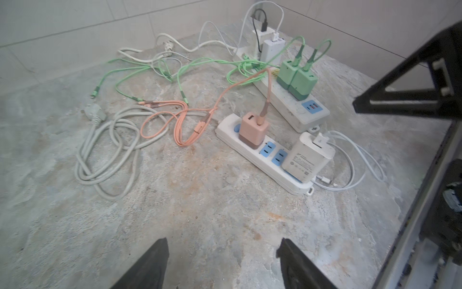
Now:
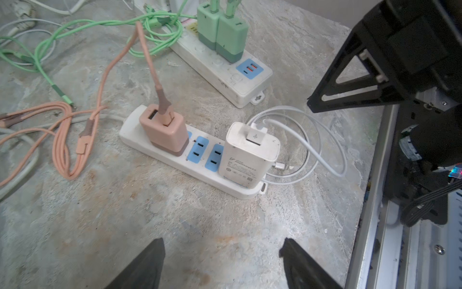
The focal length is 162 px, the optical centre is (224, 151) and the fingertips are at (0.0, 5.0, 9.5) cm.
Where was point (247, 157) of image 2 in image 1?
[311, 153]
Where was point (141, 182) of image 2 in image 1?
[222, 161]
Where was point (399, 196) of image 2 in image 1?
[437, 235]
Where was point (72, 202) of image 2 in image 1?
[179, 160]
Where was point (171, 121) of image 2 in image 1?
[262, 123]
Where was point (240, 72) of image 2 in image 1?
[304, 108]
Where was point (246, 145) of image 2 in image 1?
[312, 145]
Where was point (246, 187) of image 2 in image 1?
[300, 181]
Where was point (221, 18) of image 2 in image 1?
[299, 71]
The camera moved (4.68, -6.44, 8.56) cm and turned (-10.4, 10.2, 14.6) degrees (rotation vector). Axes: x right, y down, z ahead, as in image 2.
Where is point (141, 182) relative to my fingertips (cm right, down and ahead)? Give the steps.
Same point in image 1: (222, 161)
Lens distortion: small
With the camera's turn undone = (222, 161) rotated by (10.4, -10.2, -14.6) degrees = (192, 136)
Disparity in x = 192 - 141 = 51 px
Pixels from centre = 192 - 224 = -32 px
Depth = (focal length * move right - pixels from centre * move ahead) / disparity = (162 * 4.68 - (-32) * 8.56) / 51 = (758.16 - (-273.92)) / 51 = 1032.08 / 51 = 20.2 cm
Right of the camera ≈ -10.4 cm
Down from the camera ≈ 3.7 cm
From the fingertips = (right, down, depth) - fingertips = (-10.4, 3.7, 20.2) - (0.0, 5.0, 9.5) = (-10.4, -1.3, 10.7) cm
Would closing now pinch that exact spot? no
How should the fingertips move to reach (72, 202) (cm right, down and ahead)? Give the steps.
Same point in image 1: (179, 160)
Lens distortion: small
With the camera's turn undone = (179, 160) rotated by (10.4, -10.2, -14.6) degrees = (146, 146)
Disparity in x = 146 - 72 = 74 px
Pixels from centre = 146 - 224 = -78 px
Depth = (focal length * move right - pixels from centre * move ahead) / disparity = (162 * 4.68 - (-78) * 8.56) / 74 = (758.16 - (-667.68)) / 74 = 1425.84 / 74 = 19.3 cm
Right of the camera ≈ -18.2 cm
Down from the camera ≈ 5.7 cm
From the fingertips = (right, down, depth) - fingertips = (-18.2, 5.7, 19.3) - (0.0, 5.0, 9.5) = (-18.2, 0.7, 9.8) cm
Would closing now pinch that exact spot? no
